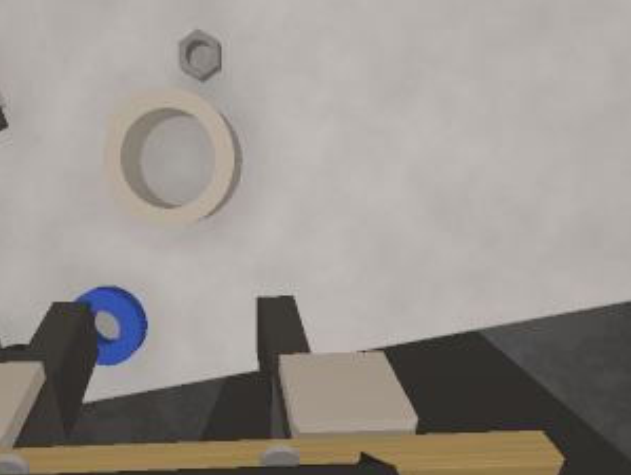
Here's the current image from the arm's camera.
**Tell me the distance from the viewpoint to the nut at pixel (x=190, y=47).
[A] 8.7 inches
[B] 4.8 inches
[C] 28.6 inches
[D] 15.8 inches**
D

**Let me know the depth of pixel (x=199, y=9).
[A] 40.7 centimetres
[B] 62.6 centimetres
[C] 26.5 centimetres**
A

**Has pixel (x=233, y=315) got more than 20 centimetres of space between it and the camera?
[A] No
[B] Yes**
B

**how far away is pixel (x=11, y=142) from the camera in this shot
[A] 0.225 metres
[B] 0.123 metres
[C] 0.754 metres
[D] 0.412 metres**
D

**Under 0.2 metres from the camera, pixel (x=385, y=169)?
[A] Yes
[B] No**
B

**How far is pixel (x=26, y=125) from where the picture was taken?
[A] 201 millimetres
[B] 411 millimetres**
B

